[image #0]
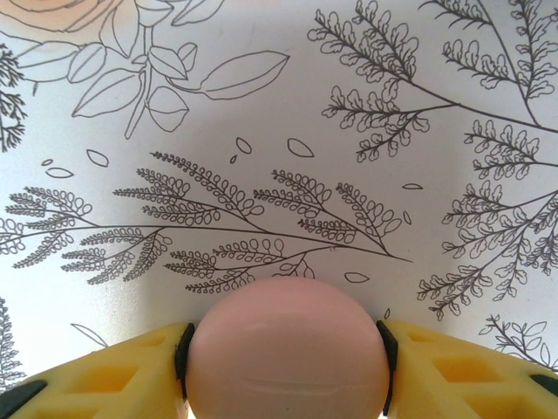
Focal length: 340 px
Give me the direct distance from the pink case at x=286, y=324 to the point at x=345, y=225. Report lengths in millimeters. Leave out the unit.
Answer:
28
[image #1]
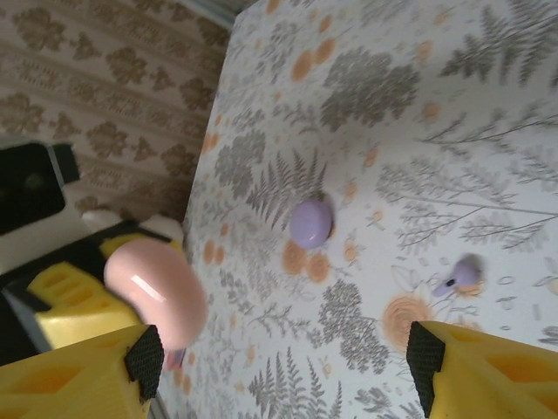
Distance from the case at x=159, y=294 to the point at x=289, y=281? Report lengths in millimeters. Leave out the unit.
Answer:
248
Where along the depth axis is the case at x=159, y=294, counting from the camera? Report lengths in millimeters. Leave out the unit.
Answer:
126
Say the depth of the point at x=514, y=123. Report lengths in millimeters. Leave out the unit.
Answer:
216
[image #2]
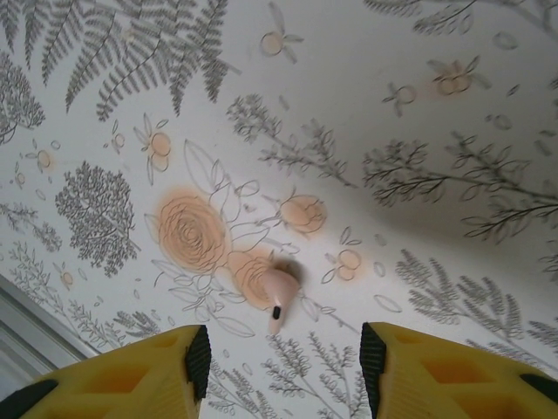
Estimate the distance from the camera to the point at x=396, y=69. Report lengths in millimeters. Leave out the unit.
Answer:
113
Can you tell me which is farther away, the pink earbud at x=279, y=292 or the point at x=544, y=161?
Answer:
pink earbud at x=279, y=292
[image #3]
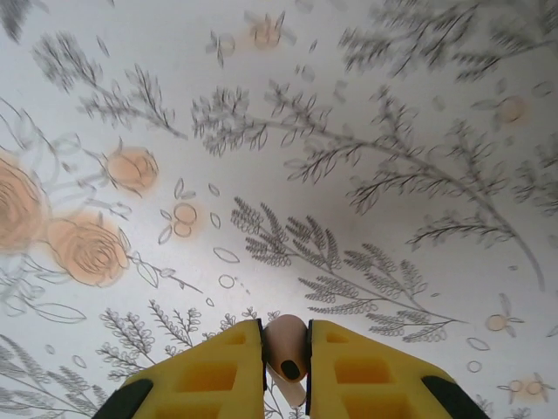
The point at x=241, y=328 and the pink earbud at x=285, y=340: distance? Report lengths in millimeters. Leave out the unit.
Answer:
12
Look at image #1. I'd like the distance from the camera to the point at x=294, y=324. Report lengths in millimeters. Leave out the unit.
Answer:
346
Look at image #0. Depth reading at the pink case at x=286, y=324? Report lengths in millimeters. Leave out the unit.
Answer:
75
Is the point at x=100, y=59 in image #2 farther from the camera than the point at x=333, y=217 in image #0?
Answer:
yes
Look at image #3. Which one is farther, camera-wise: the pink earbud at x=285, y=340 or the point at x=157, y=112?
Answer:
point at x=157, y=112
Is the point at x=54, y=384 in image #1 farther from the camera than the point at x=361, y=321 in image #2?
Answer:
no
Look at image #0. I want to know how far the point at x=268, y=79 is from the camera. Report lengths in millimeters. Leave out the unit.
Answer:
76
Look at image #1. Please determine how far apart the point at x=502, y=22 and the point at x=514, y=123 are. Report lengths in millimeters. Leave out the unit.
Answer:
78
